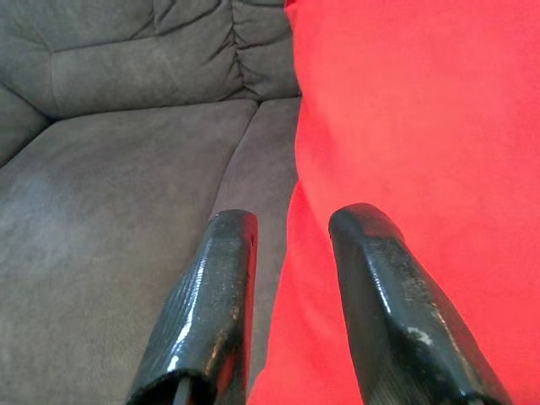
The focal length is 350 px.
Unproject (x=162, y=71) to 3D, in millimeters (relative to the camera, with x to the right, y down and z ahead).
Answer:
(-201, -241, 622)

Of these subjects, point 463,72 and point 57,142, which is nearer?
point 463,72

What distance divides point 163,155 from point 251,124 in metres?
0.150

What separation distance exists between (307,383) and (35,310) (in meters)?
0.346

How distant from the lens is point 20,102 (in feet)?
2.384

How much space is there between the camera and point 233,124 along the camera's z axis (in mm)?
577

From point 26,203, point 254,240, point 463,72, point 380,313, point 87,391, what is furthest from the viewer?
point 26,203

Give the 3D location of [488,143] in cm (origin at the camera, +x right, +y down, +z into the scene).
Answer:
(16.1, -4.5, 25.2)

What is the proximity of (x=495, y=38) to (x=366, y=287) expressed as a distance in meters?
0.358

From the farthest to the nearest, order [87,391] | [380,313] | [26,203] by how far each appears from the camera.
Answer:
[26,203], [87,391], [380,313]

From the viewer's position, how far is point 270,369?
0.258m

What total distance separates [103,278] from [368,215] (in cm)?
39.3

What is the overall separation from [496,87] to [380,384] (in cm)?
30.6

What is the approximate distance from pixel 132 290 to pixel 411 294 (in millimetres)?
385

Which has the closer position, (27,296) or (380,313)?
(380,313)

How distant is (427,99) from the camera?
295 mm

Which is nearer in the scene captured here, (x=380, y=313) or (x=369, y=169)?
(x=380, y=313)

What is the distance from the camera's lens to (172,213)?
1.461 ft

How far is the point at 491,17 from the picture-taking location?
1.105ft

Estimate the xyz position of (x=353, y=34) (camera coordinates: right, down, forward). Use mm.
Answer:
(91, -189, 381)

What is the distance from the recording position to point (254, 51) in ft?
1.924

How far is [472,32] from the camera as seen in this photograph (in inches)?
13.04

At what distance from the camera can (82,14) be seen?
0.603 meters
